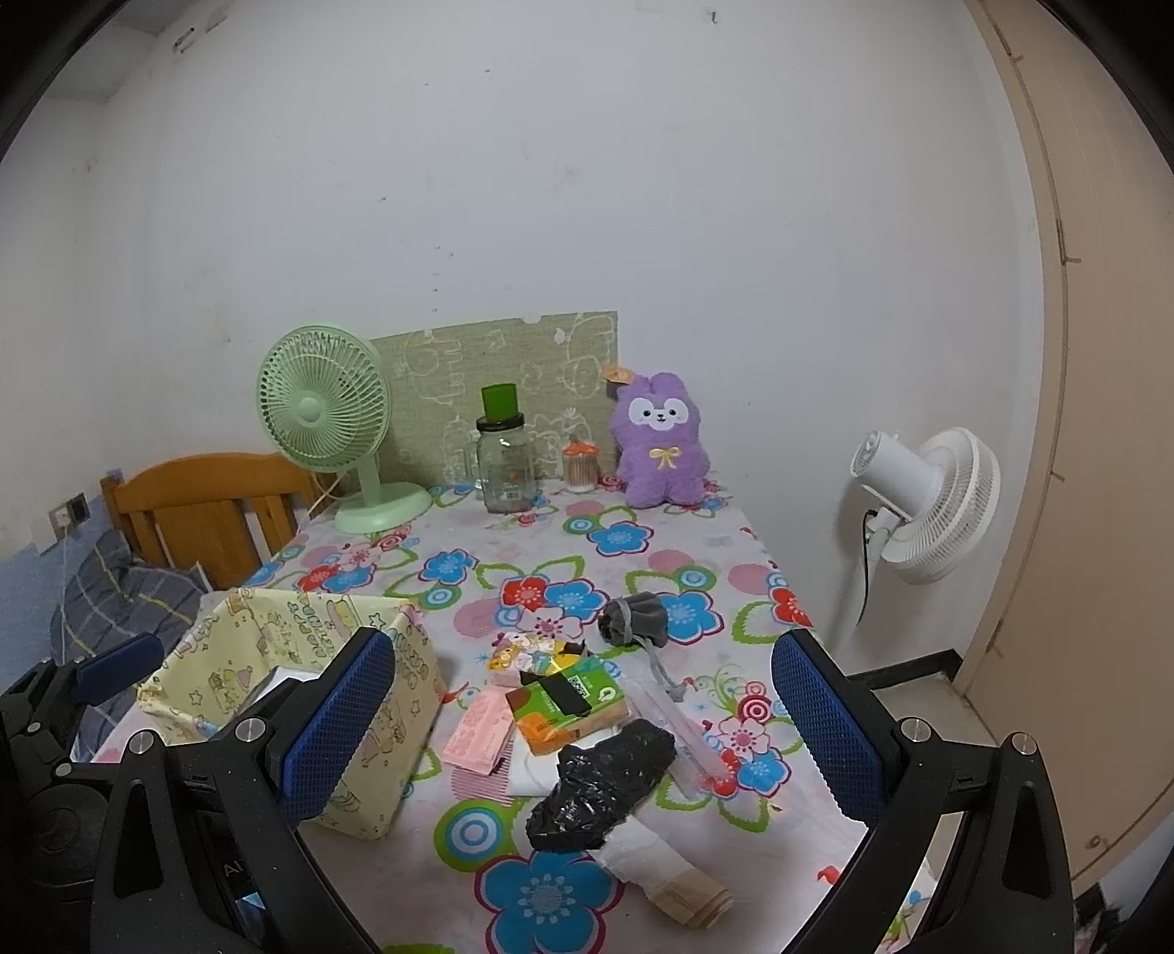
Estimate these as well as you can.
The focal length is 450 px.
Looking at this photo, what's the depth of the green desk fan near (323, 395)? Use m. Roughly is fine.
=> It's 0.52 m away.
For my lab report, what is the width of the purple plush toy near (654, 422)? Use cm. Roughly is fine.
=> Looks like 12 cm.
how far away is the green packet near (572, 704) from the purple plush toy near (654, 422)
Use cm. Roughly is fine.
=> That's roughly 47 cm.
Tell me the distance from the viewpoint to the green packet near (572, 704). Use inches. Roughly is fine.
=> 11 in, roughly.
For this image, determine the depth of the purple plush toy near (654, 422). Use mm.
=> Looks like 657 mm.
